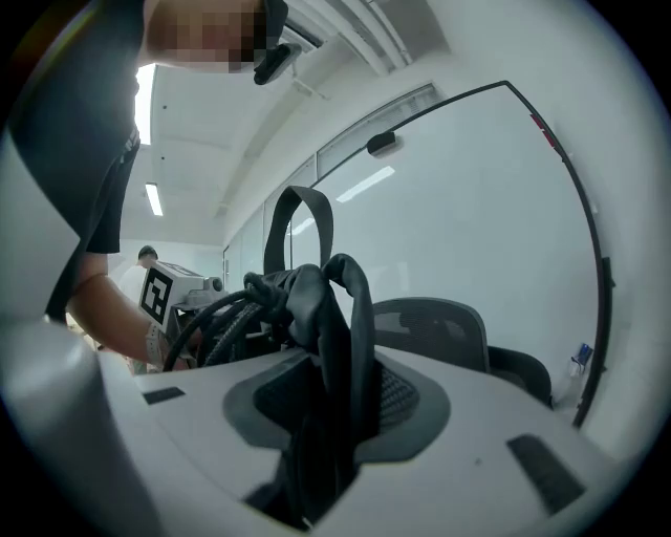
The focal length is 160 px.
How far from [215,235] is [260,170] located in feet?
8.197

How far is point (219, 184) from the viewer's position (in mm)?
2521

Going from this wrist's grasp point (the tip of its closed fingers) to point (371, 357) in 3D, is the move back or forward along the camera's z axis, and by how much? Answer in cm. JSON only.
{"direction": "back", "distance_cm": 2.5}

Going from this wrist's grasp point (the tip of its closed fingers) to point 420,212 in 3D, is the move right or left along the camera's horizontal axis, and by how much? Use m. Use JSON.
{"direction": "right", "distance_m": 0.269}

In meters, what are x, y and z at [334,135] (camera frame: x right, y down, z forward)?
(-0.011, -1.167, 1.128)

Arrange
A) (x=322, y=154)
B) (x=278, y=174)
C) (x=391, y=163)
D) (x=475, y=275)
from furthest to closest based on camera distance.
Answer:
(x=278, y=174) > (x=322, y=154) > (x=391, y=163) > (x=475, y=275)

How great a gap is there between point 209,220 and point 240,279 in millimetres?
2266

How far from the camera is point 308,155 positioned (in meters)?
1.353

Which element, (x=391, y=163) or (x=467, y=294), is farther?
(x=391, y=163)

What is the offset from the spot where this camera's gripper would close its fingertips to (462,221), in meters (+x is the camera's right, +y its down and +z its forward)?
(0.352, -0.186, 0.248)

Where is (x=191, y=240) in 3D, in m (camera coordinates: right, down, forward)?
(-3.632, -0.748, 3.114)

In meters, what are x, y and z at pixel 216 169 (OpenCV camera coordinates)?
(-2.152, -1.820, 2.153)

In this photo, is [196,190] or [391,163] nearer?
[391,163]

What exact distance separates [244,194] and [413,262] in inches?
122.45

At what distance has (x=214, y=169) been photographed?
2.140 meters

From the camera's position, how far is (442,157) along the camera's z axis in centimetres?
37.5

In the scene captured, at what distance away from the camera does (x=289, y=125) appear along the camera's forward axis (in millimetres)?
1588

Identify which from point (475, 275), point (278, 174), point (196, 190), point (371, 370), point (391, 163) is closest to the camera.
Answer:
point (371, 370)

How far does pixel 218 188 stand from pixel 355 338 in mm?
3922

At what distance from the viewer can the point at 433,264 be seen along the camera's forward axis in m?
0.416

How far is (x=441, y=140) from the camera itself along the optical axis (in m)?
0.367

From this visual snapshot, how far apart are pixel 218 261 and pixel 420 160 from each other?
4533mm

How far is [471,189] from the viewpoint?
33.0cm

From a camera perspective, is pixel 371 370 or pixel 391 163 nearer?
pixel 371 370

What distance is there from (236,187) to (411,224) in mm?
3579

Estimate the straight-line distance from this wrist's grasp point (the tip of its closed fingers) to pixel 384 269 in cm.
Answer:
46.5

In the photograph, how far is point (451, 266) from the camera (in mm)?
380
